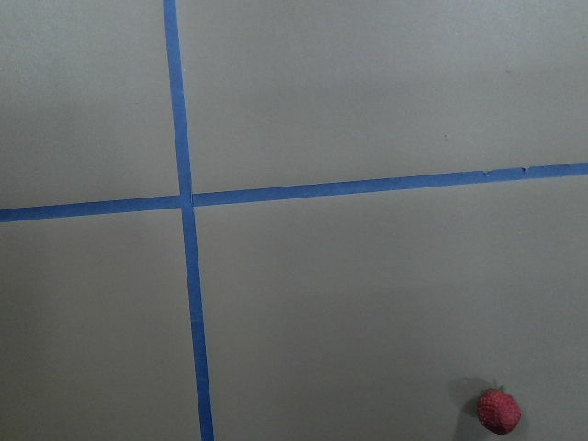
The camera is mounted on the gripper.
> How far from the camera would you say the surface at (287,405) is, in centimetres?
~33.5 cm.
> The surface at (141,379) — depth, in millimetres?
~333 mm.
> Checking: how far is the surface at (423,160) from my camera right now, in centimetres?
~33.4 cm.
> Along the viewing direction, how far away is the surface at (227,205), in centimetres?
~33.1 cm.
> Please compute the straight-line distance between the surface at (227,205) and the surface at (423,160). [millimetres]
~156 mm.
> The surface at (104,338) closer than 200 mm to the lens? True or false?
False.
